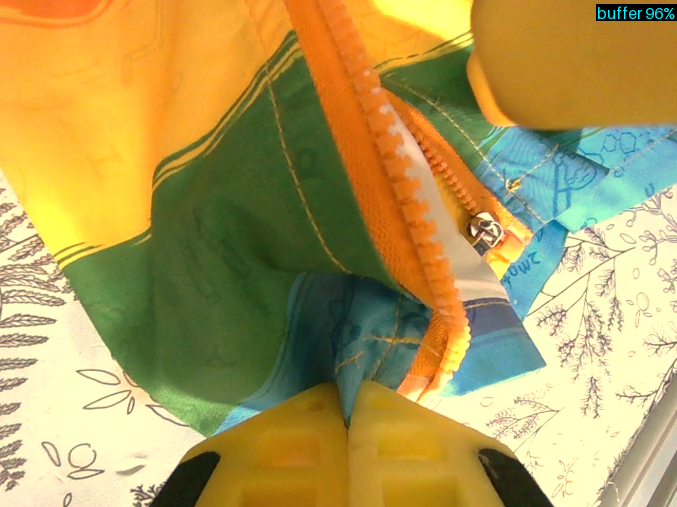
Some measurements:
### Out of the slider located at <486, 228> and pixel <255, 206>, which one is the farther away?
slider located at <486, 228>

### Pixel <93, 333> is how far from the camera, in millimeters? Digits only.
108

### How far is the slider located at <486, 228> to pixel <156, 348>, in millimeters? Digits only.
115

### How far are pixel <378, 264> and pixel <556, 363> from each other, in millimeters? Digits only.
127

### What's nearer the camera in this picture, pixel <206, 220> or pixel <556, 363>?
pixel <206, 220>

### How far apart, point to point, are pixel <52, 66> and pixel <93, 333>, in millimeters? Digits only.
68

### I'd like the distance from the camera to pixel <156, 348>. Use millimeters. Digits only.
107

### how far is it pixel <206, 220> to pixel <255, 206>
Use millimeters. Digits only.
14

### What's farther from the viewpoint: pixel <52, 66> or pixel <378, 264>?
pixel <52, 66>

